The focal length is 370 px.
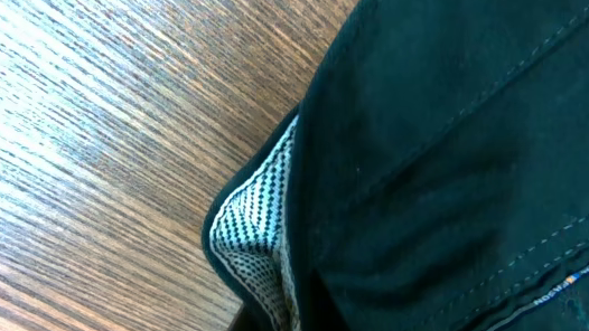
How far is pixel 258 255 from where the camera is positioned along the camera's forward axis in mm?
85

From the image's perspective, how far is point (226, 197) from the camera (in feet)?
0.28

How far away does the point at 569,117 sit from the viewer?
0.290ft

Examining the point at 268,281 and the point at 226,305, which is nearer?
the point at 268,281

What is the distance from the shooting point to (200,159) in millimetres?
84

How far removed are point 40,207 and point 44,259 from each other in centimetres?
1.5

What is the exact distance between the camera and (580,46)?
81 millimetres

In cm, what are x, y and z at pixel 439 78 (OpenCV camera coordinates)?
(3.3, -2.0, 8.2)

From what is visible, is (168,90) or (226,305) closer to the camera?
(168,90)

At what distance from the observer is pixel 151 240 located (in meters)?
0.09

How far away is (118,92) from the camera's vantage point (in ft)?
0.25

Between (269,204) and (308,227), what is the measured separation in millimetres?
12

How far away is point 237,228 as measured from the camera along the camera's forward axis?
84mm

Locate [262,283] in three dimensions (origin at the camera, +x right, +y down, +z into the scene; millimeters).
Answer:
(-7, 26, 80)

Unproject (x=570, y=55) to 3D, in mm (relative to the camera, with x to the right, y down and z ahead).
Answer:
(63, -25, 82)

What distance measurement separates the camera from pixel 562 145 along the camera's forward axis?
0.09 m

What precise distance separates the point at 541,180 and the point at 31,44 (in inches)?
4.86

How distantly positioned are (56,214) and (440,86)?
0.309 ft

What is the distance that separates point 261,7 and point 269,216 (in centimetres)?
4.5

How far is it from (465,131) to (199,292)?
80 millimetres
